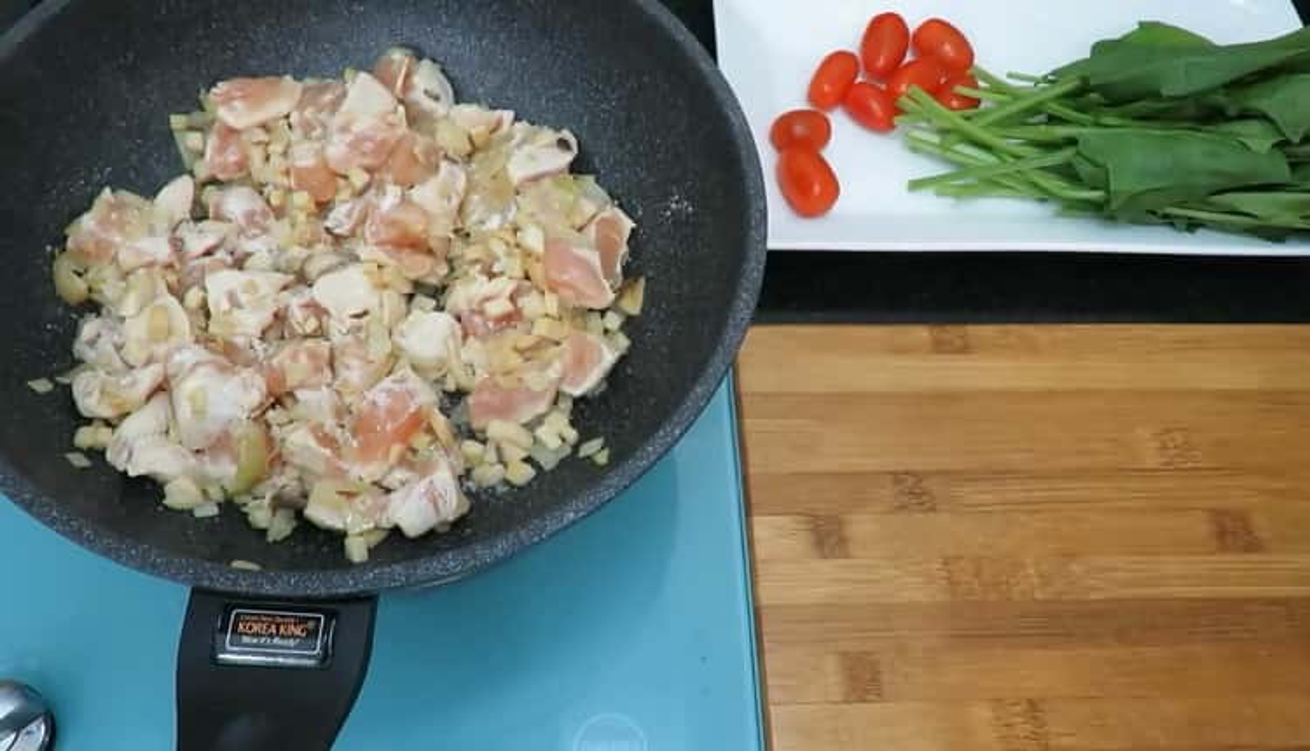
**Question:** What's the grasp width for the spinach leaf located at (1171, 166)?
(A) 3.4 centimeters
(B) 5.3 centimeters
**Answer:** (A) 3.4 centimeters

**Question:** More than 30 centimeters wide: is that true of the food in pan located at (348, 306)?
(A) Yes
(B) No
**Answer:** (B) No

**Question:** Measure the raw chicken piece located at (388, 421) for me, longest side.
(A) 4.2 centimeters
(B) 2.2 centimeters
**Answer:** (A) 4.2 centimeters

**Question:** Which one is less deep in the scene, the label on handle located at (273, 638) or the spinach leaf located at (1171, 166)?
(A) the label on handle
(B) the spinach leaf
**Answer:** (A) the label on handle

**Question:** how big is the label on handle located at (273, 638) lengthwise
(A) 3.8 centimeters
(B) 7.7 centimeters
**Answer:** (A) 3.8 centimeters

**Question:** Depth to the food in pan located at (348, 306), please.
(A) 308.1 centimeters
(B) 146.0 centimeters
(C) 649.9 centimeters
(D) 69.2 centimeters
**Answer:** (D) 69.2 centimeters

